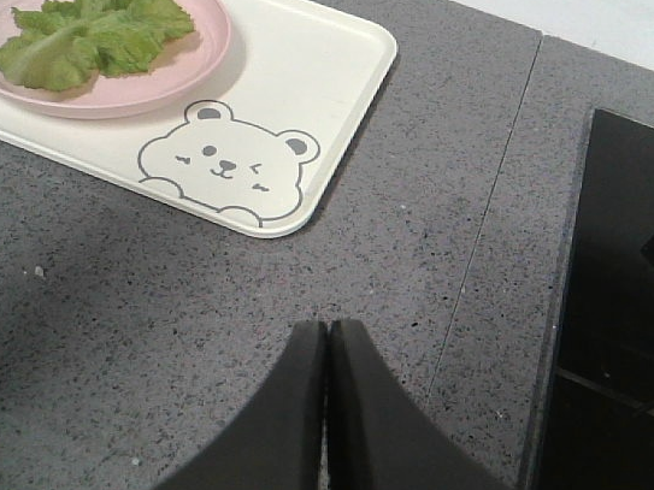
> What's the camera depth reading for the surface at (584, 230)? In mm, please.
about 420 mm
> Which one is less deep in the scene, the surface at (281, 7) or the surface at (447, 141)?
the surface at (447, 141)
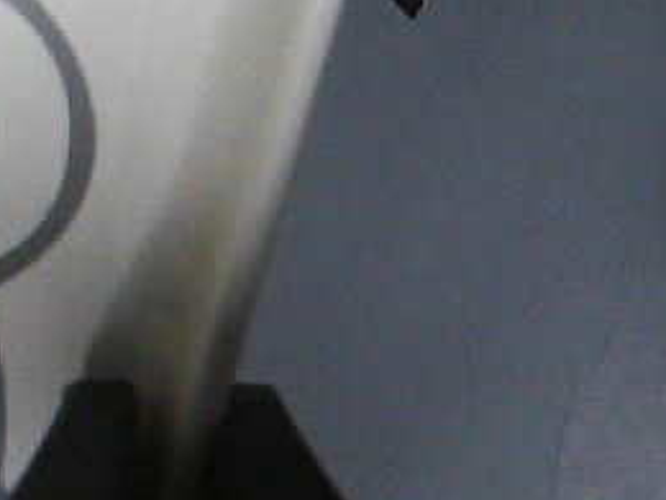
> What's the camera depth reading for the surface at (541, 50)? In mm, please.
about 1029 mm
